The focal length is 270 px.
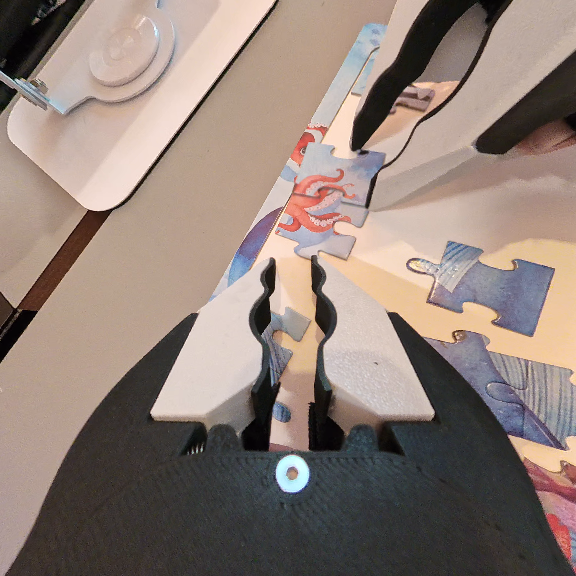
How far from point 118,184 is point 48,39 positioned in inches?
43.88

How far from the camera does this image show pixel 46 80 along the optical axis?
0.24m

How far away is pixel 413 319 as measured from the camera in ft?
0.45

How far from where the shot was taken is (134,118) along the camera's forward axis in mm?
205

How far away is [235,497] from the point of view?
0.05 m

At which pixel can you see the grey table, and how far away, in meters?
(148, 280), 0.181 meters

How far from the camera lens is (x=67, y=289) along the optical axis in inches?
7.73

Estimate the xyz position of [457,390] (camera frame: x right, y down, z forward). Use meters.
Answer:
(0.043, 0.026, 0.067)

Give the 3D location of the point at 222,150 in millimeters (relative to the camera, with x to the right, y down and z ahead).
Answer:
(-44, -94, 185)

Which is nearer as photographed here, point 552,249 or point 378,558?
point 378,558

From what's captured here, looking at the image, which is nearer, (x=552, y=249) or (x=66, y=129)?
(x=552, y=249)

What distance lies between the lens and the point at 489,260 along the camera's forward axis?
0.432 ft

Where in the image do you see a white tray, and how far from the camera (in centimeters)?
(189, 72), 20.0 centimeters

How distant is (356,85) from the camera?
16.7 centimetres

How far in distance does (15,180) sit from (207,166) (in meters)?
0.18

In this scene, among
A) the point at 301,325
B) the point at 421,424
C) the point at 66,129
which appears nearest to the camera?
the point at 421,424

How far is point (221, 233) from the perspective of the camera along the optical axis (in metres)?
0.17

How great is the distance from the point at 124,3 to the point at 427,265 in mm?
321

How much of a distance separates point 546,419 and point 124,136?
1.004 feet
